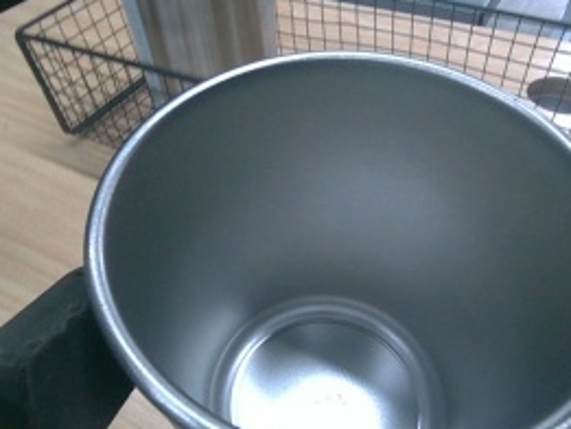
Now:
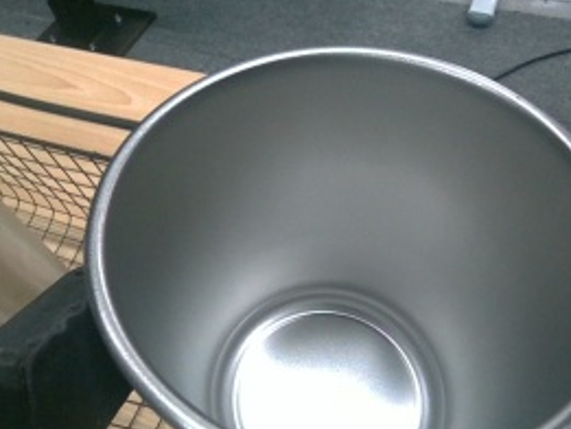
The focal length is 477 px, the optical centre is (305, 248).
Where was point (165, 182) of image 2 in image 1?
on the gripper
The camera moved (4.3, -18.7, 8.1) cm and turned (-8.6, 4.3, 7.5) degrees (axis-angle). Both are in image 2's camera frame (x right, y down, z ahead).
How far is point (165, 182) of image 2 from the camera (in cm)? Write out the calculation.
In image 1: it moves with the camera, so can't triangulate
Depth by eye ≈ 8.6 cm
